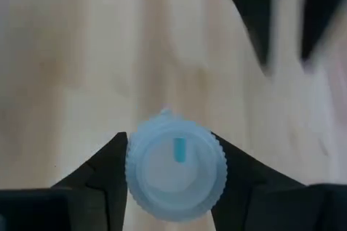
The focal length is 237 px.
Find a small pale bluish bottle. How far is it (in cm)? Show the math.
Location: (175, 166)
Opposite edges: (149, 213), (198, 124)
Size in the image = sqrt((198 - 149)^2 + (213 - 124)^2) = 102 px
True size ≈ 3.3 cm
Distance from the camera = focal length * true size / size in the image = 237 * 3.3 / 102 = 7.7 cm
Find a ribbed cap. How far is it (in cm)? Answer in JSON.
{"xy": [141, 186], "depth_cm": 7.5}
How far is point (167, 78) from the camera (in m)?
0.276
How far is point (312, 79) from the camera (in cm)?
26.1
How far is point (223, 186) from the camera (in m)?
0.076
